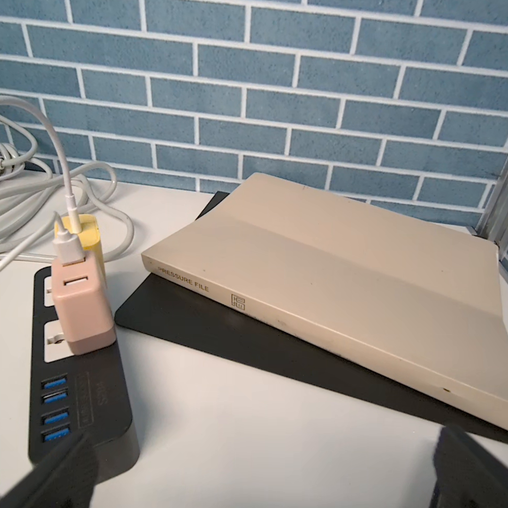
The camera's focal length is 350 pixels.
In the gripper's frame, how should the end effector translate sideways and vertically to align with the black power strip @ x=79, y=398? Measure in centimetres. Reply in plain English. In the end effector's frame, pointing the fingers straight at the black power strip @ x=79, y=398 calls for a shift of 9.9cm to the left and 7.2cm down.
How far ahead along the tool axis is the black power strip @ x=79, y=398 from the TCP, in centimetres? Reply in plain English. In the pointing direction, the distance still to close between the jaws and the black power strip @ x=79, y=398 is 7.5cm.
